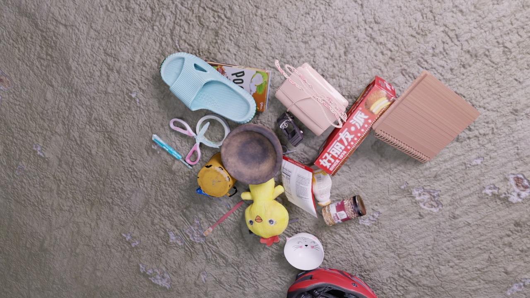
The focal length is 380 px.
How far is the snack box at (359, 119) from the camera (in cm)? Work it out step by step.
Opposite edges: (389, 83), (321, 168)
Real size ≈ 25.9 cm
Size in pixels = √((389 − 321)² + (168 − 83)²) = 109 px
Distance from the camera = focal length × real size ÷ size in pixels = 380 × 25.9 ÷ 109 = 90.3 cm
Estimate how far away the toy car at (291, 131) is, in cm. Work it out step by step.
Opposite edges: (281, 114), (300, 143)
Real size ≈ 8.8 cm
Size in pixels = √((300 − 281)² + (143 − 114)²) = 35 px
Distance from the camera = focal length × real size ÷ size in pixels = 380 × 8.8 ÷ 35 = 95.5 cm
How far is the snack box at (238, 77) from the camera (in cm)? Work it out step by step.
Opposite edges: (206, 62), (271, 71)
Real size ≈ 17.0 cm
Size in pixels = √((271 − 206)² + (71 − 62)²) = 66 px
Distance from the camera = focal length × real size ÷ size in pixels = 380 × 17.0 ÷ 66 = 97.9 cm
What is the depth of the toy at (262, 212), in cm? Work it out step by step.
Opposite edges: (258, 184), (270, 246)
Real size ≈ 17.6 cm
Size in pixels = √((270 − 258)² + (246 − 184)²) = 63 px
Distance from the camera = focal length × real size ÷ size in pixels = 380 × 17.6 ÷ 63 = 106.2 cm
